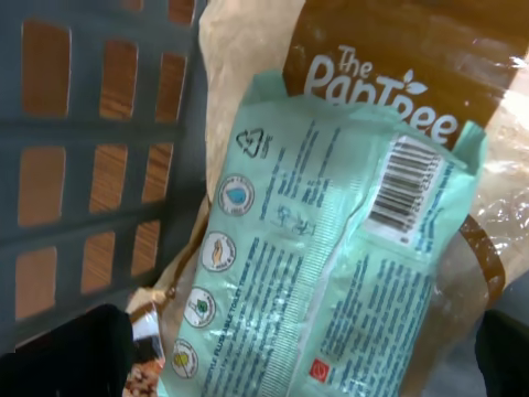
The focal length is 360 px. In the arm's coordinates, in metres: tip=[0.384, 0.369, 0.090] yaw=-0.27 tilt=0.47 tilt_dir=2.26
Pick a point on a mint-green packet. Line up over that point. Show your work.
Mint-green packet: pixel (320, 265)
Spot straight below the gripper: (310, 307)
Gap right in the image ≈ 0.002 m
Gap up in the image ≈ 0.012 m
Image right, in the arm's axes = (cos(yaw), sin(yaw)) = (cos(-0.27), sin(-0.27)) = (0.964, -0.267)
Image up, in the arm's axes = (-sin(yaw), cos(yaw)) = (0.267, 0.964)
Move = gap right · image right + gap up · image up = 0.002 · (0.964, -0.267) + 0.012 · (0.267, 0.964) = (0.005, 0.011) m
Goal = tip + move = (0.384, 0.369) + (0.005, 0.011) = (0.389, 0.380) m
Length of the move = √(0.005² + 0.011²) = 0.012 m
Already lined up (within 0.02 m)? 0.012 < 0.02, so yes
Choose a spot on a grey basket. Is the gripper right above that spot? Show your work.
Grey basket: pixel (55, 140)
Spot straight below the gripper: (310, 307)
Gap right in the image ≈ -0.078 m
Gap up in the image ≈ 0.047 m
Image right, in the arm's axes = (cos(yaw), sin(yaw)) = (cos(-0.27), sin(-0.27)) = (0.964, -0.267)
Image up, in the arm's axes = (-sin(yaw), cos(yaw)) = (0.267, 0.964)
Move = gap right · image right + gap up · image up = -0.078 · (0.964, -0.267) + 0.047 · (0.267, 0.964) = (-0.063, 0.066) m
Goal = tip + move = (0.384, 0.369) + (-0.063, 0.066) = (0.321, 0.435) m
Length of the move = √((-0.063)² + 0.066²) = 0.091 m
Lined up (within 0.02 m)? 0.091 ≥ 0.02, so no
